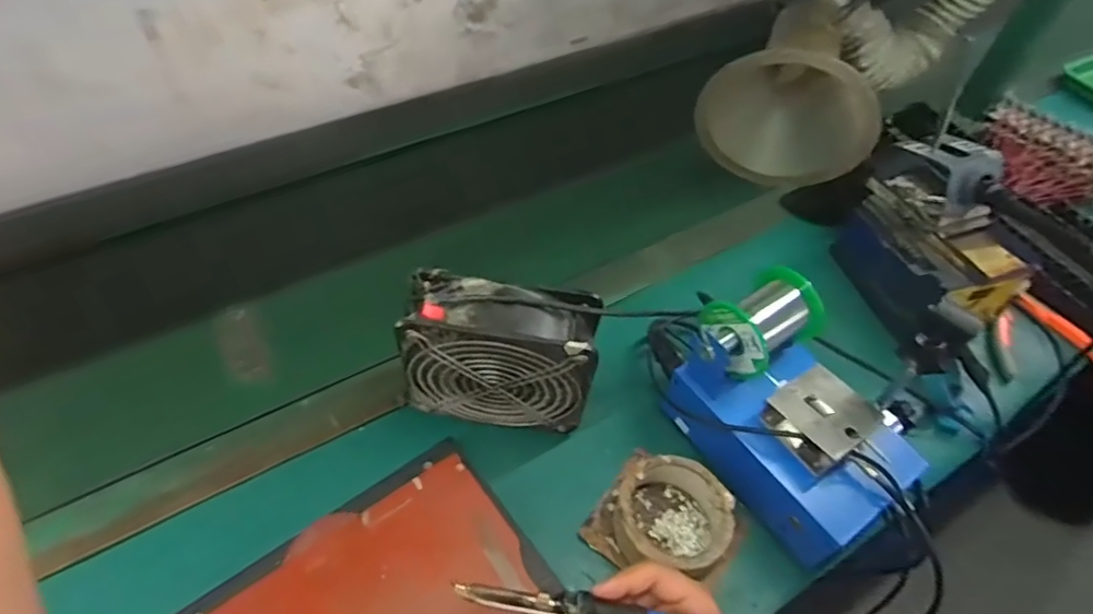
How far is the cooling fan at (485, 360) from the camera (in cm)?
50.2
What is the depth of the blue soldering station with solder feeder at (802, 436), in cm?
50.6
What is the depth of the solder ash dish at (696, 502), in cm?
49.4
